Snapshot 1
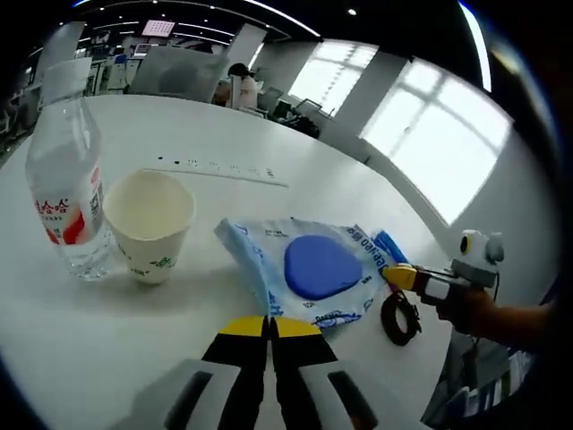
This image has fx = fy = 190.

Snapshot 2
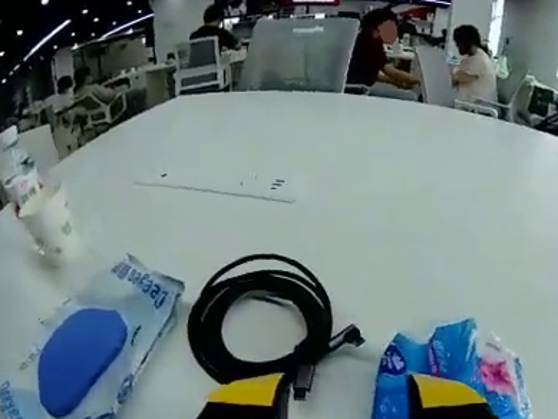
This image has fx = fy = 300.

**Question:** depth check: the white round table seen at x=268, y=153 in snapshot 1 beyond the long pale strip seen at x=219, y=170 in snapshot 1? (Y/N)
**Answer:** Y

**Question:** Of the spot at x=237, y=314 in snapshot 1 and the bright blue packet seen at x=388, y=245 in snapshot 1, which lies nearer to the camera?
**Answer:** spot at x=237, y=314 in snapshot 1

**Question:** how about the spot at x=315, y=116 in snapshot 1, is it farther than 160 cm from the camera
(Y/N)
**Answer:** Y

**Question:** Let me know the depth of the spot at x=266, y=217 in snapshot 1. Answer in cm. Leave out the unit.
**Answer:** 27.8

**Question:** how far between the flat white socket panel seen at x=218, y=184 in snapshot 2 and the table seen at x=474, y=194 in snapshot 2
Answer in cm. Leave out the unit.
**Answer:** 35.6

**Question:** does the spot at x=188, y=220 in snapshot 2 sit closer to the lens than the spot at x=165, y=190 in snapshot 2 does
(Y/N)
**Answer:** Y

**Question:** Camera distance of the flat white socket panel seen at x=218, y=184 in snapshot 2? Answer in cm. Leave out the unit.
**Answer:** 42.3

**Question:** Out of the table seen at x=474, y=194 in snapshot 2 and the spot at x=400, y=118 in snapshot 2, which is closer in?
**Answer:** table seen at x=474, y=194 in snapshot 2

